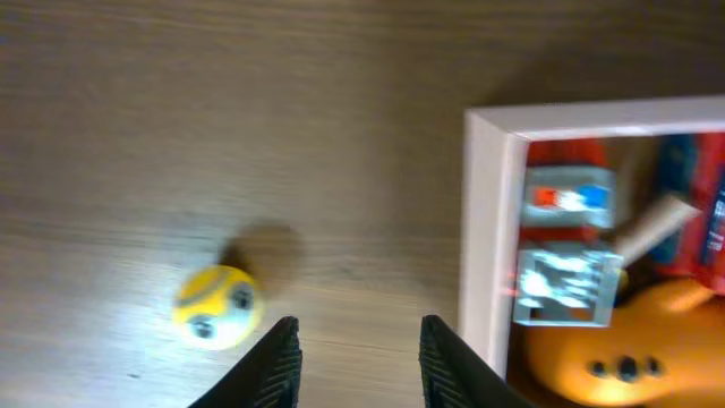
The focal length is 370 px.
**If you removed whichever of the orange toy located at 648,362 or the small yellow ball toy located at 218,302 is further right in the image, which would remain?**
the small yellow ball toy

**Pulling the orange toy located at 648,362 toward the side edge of the photo it's farthest from: right or left?**
left

**Would you be wrong to say the small yellow ball toy located at 218,302 is in neither the centre nor the right of the picture?**
no

